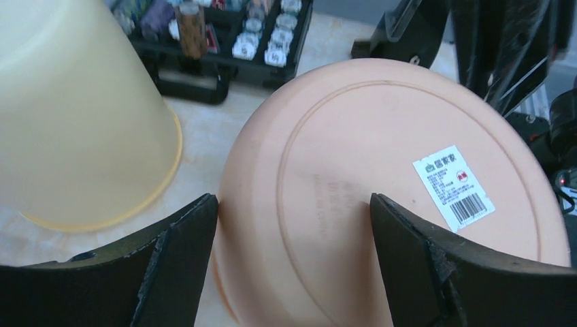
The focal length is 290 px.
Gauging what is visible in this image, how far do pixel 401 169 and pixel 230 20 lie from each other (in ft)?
1.481

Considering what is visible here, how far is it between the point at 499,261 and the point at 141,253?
0.087m

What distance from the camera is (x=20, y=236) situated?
37.9cm

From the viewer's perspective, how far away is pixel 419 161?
16.5 centimetres

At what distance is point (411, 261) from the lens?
0.314 ft

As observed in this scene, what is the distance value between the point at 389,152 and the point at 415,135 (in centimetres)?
2.1

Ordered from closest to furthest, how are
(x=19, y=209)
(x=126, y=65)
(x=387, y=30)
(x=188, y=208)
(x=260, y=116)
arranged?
(x=188, y=208) → (x=260, y=116) → (x=126, y=65) → (x=19, y=209) → (x=387, y=30)

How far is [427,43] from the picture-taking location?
492 millimetres

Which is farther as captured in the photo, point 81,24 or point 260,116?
point 81,24

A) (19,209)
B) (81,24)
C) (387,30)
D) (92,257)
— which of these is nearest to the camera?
(92,257)

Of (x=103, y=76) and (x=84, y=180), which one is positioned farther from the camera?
(x=84, y=180)

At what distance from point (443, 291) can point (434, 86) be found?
0.480 feet

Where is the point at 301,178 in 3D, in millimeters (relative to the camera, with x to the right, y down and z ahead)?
(4, 7, 147)

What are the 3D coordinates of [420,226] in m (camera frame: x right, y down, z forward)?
(0.043, 0.021, 0.098)

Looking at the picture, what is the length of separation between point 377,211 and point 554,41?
0.214 m

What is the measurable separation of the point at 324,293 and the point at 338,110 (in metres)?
0.096

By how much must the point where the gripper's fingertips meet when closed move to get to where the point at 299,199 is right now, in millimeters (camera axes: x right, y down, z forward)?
(3, -2, -6)

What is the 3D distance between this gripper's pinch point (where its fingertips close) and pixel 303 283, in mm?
39

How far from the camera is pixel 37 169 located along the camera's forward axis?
26.0cm

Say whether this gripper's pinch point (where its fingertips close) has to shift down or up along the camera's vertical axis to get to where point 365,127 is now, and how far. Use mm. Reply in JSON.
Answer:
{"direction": "up", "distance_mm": 39}

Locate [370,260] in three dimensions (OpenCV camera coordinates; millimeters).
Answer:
(37, 46, 140)

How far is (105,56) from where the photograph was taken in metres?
0.258

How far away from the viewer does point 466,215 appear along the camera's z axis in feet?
0.521

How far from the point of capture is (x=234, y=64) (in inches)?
17.89

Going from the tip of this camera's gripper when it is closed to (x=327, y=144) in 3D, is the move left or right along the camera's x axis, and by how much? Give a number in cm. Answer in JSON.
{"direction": "right", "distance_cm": 1.8}

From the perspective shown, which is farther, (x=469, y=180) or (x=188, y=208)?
(x=469, y=180)

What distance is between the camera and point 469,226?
157 mm
